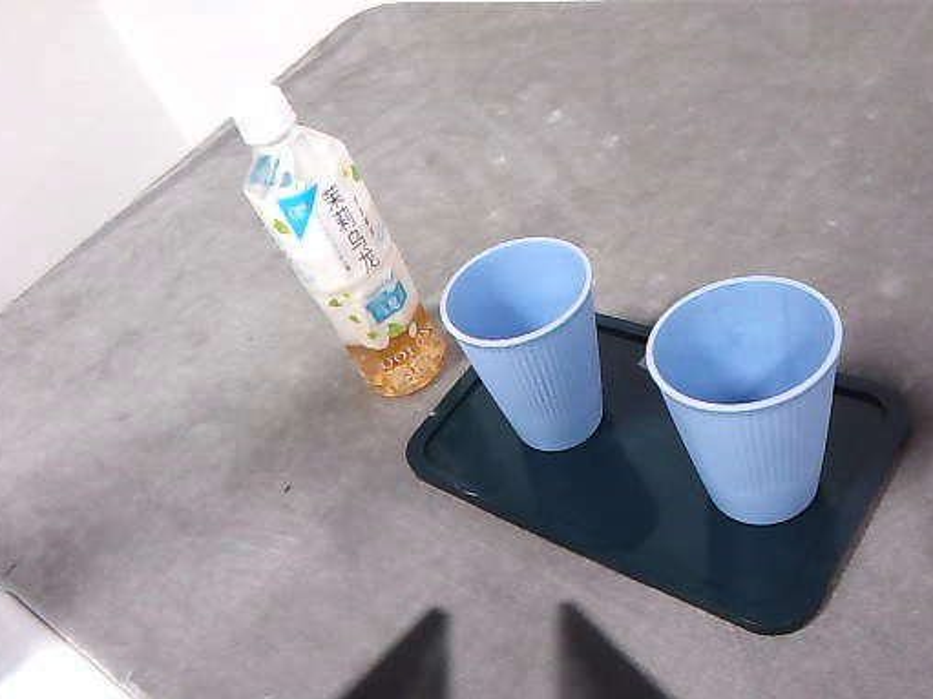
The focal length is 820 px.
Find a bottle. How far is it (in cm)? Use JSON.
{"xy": [307, 192], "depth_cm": 42.9}
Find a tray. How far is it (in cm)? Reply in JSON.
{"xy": [619, 500], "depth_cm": 45.4}
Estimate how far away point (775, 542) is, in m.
0.410
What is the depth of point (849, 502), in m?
0.410
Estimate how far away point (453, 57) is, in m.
0.863
